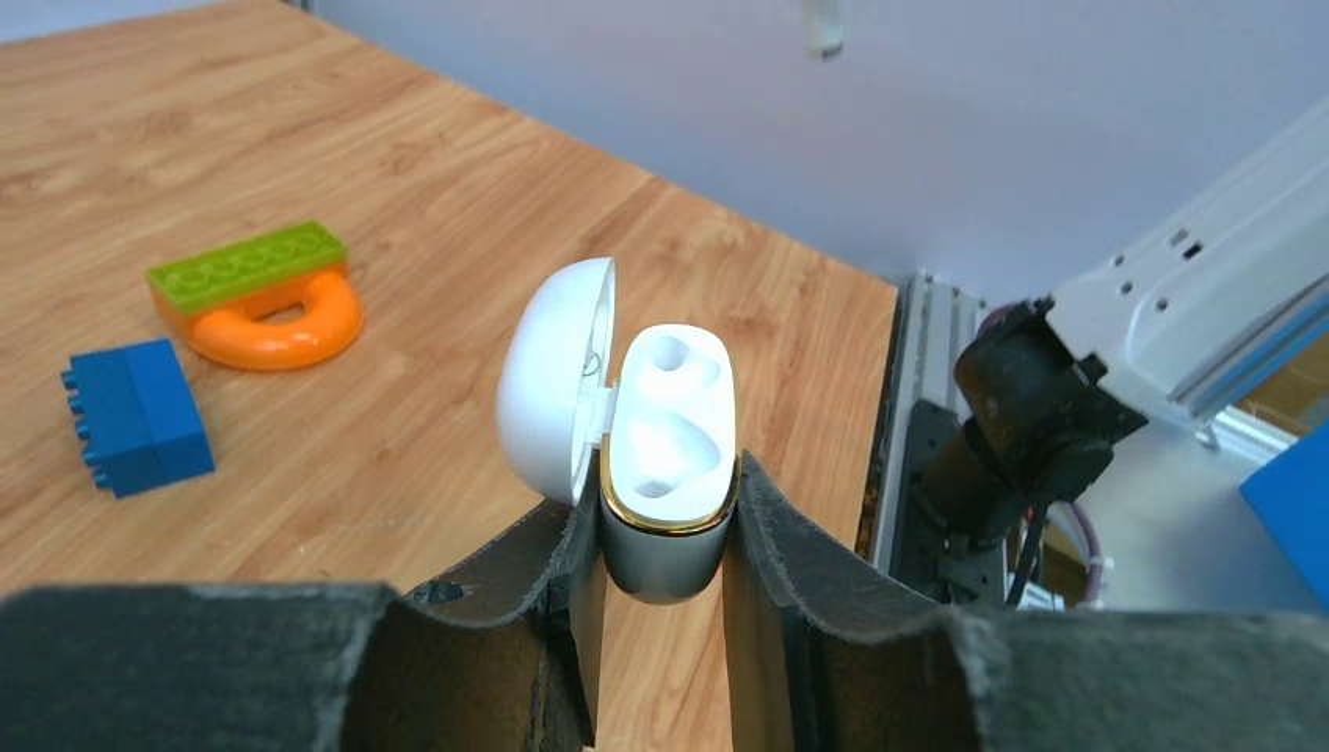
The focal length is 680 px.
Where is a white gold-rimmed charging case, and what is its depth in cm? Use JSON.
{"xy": [657, 419], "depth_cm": 11.3}
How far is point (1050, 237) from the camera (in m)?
0.620
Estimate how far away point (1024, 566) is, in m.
0.403
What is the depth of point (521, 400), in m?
0.097
